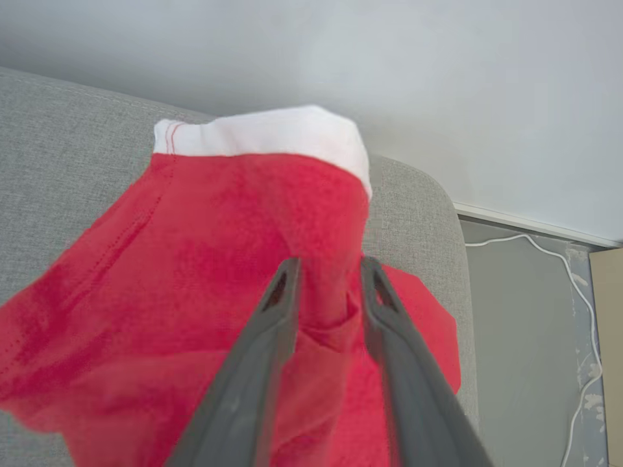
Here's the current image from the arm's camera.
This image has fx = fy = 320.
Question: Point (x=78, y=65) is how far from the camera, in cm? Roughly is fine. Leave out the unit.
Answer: 34

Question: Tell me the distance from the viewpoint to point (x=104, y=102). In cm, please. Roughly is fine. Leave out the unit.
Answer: 24

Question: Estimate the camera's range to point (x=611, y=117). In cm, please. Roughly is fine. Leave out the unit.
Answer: 34

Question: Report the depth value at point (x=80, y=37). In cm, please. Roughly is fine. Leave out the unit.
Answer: 30

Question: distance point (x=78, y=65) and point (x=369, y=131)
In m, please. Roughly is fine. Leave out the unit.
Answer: 0.32

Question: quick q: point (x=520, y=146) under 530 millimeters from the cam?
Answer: Yep.

